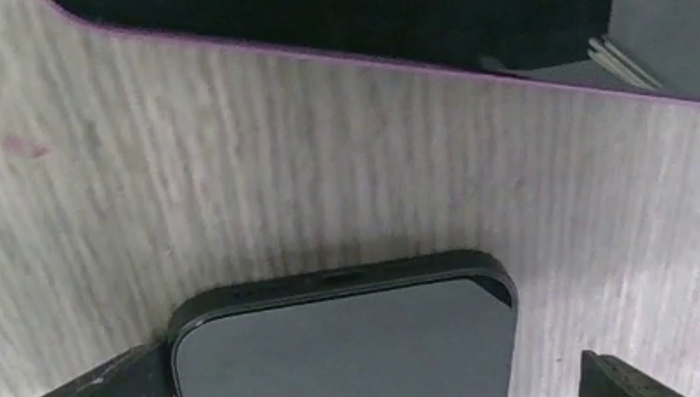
Q1. What's the distance from my viewpoint to pixel [383, 115]? Measure in inches. Digits only.
A1. 5.2

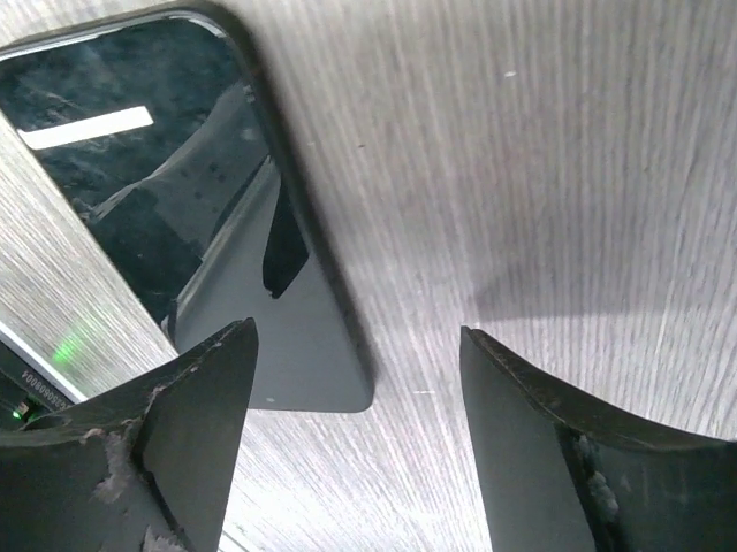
Q2. What's the distance from my viewpoint to pixel [65, 229]? Measure in inches. Digits only.
A2. 6.5

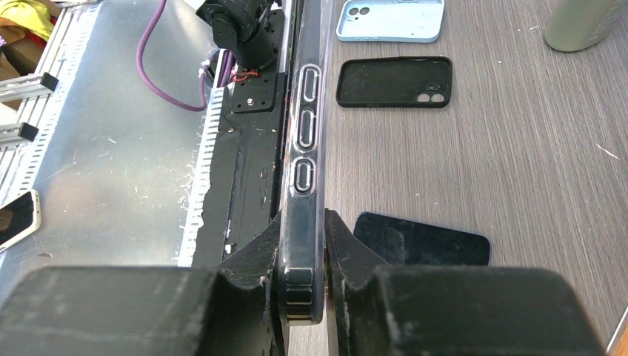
Q3. What's the distance from my viewpoint to pixel [192, 61]? Measure in inches. Digits only.
A3. 22.3

